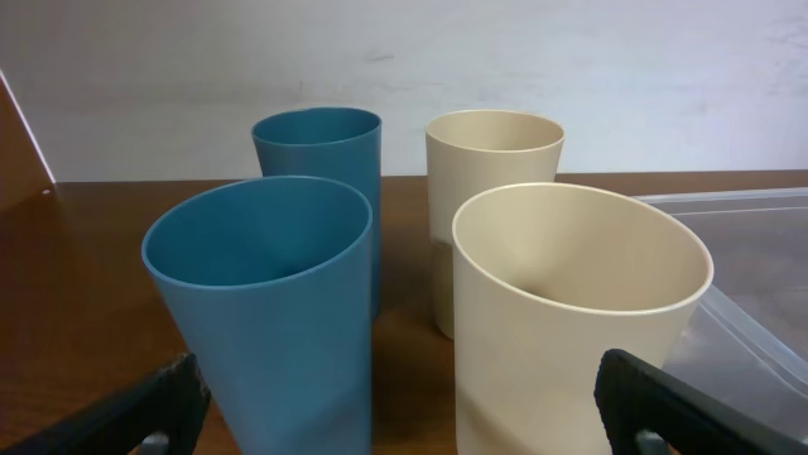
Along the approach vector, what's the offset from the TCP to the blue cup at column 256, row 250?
Close to 111 mm.
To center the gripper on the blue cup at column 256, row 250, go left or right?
Left, that's it.
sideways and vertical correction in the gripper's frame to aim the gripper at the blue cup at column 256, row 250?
The gripper should go 75 mm left and 30 mm down.
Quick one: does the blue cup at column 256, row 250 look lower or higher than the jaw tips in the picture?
The blue cup at column 256, row 250 is higher in the picture.
